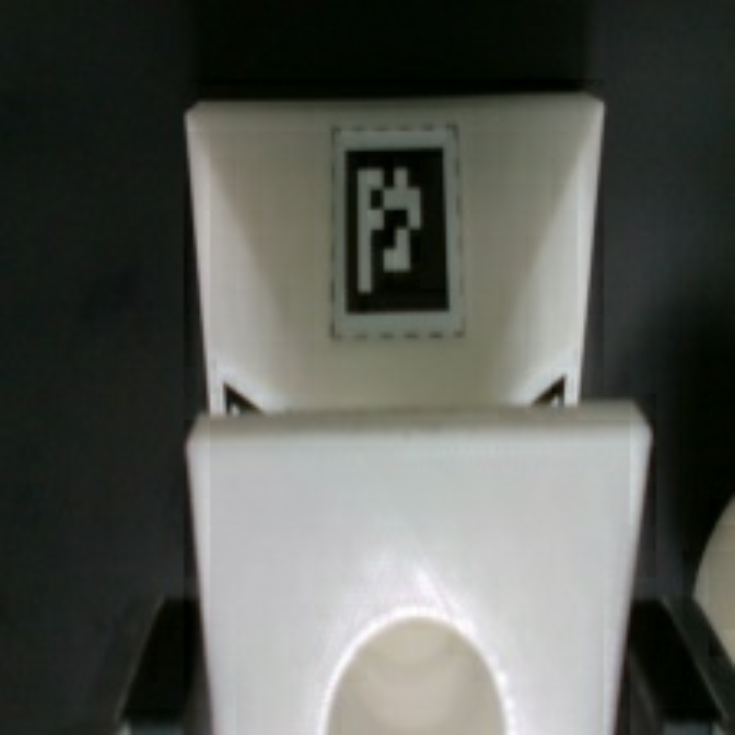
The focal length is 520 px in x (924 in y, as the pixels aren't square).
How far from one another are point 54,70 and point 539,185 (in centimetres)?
10.1

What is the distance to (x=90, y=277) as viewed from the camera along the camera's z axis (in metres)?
0.121

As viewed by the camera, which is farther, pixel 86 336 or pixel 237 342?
pixel 86 336

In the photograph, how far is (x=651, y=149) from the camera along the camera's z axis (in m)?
0.118

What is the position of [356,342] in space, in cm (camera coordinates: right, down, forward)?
(-0.3, -0.2, 8.6)

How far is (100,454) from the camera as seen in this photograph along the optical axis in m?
0.131

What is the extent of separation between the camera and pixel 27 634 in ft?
0.463

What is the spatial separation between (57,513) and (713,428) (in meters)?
0.169

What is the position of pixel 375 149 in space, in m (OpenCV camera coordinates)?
(0.001, -0.021, 0.089)

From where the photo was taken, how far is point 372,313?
0.285ft

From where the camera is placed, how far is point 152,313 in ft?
0.404

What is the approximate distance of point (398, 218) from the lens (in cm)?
8.8

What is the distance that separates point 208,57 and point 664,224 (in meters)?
0.106

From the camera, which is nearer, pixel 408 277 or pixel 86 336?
pixel 408 277

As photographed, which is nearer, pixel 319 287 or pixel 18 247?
pixel 319 287

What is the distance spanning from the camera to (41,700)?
0.146m

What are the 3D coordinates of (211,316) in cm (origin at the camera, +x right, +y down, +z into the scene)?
(-2.8, -0.4, 8.9)

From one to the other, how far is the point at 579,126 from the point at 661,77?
3.9 centimetres

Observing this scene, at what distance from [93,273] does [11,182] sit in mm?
20

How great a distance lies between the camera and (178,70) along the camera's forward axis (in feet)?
0.368
